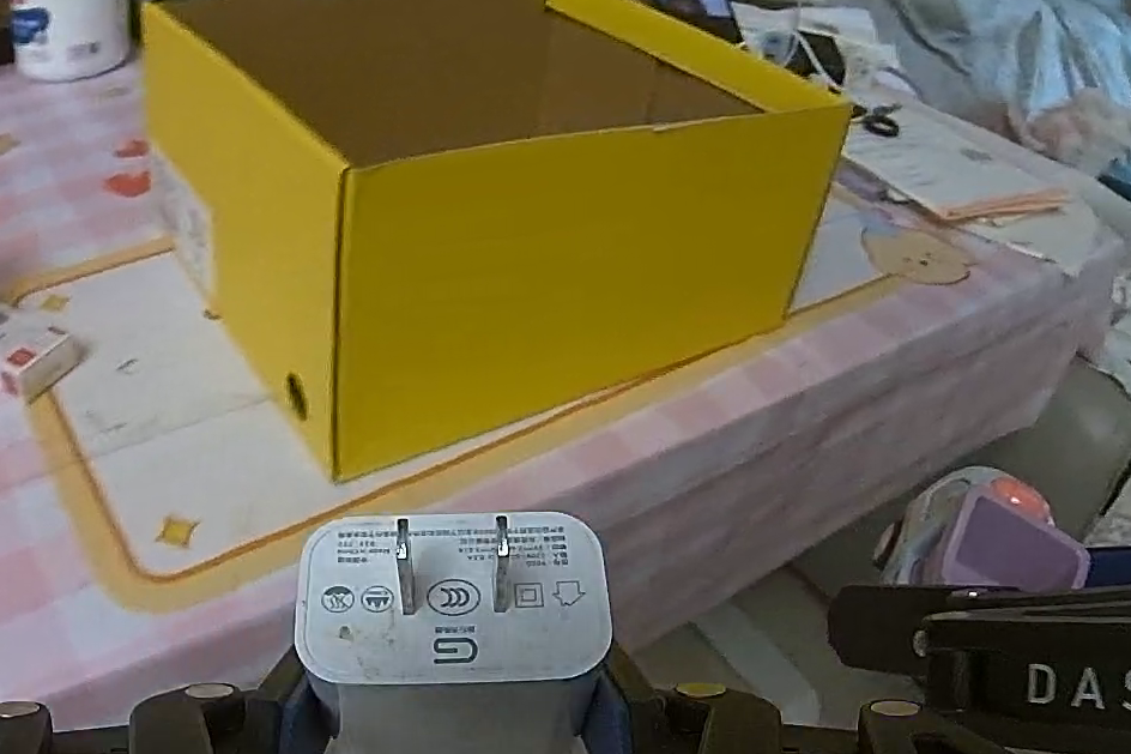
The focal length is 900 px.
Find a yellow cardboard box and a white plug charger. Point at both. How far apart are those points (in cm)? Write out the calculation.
Yellow cardboard box: at (460, 205), depth ~ 26.2 cm
White plug charger: at (454, 644), depth ~ 11.4 cm
Difference in the image plane ~ 9.5 cm
Depth difference = 26.2 - 11.4 = 14.8 cm
Distance = sqrt(difference in the image plane**2 + depth difference**2) = sqrt(9.5**2 + 14.8**2) = 17.6 cm
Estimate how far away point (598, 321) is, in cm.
33.4
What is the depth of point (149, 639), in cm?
25.6
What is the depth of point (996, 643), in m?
0.12
